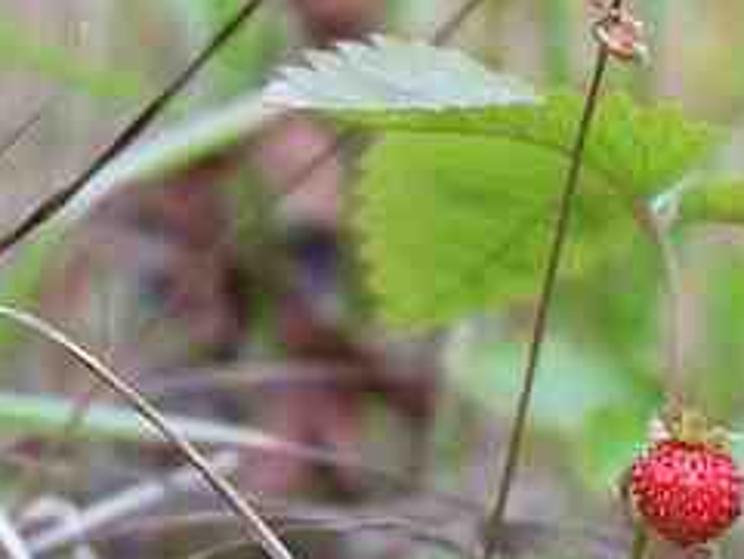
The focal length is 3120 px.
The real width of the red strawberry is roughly 1 cm.
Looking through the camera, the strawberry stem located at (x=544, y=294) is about 32 cm away.
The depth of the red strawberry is 29 cm.
